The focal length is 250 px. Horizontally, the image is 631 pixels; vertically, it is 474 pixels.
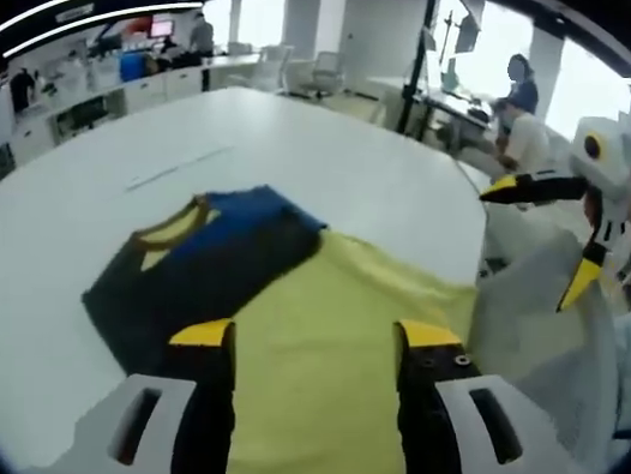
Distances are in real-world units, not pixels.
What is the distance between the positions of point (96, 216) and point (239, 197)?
274 millimetres

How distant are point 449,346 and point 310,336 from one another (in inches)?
7.31

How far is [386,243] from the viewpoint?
36.8 cm

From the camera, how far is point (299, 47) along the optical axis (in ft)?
11.114

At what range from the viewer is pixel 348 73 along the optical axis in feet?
14.209

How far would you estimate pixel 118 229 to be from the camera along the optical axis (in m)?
0.314

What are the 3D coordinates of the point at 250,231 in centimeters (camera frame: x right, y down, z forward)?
(-9.1, -0.8, 34.7)

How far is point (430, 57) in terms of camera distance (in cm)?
73.3

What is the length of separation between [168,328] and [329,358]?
16.9cm

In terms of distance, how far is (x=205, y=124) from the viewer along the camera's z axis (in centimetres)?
65.4

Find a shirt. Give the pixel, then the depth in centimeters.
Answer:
(314, 366), 22.6 centimeters

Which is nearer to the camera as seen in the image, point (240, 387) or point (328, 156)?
point (240, 387)

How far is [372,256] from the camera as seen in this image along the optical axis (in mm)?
339

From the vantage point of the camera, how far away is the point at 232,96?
3.019ft

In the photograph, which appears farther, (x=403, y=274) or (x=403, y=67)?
(x=403, y=67)

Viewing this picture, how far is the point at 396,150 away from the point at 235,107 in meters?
0.582

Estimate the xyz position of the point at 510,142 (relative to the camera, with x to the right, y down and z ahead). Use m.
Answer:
(1.358, -0.620, 1.288)

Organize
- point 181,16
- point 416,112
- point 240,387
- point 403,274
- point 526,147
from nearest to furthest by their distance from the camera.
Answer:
point 240,387
point 403,274
point 526,147
point 416,112
point 181,16
